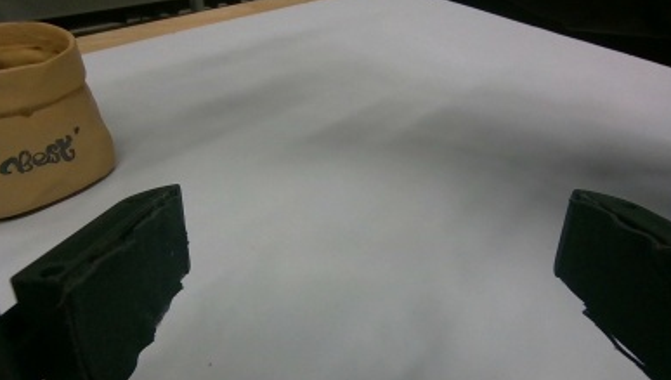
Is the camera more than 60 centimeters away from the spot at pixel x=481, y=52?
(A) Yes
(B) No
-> (B)
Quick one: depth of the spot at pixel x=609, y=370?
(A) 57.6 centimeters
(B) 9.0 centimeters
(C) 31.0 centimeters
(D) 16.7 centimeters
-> (D)
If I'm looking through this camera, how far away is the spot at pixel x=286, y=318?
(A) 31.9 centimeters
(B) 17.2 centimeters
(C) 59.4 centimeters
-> (B)
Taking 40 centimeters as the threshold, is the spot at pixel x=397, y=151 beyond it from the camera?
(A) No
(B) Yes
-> (A)
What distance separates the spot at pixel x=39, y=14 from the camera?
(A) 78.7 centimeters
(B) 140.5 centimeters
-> (B)
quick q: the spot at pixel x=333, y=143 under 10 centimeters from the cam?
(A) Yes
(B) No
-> (B)
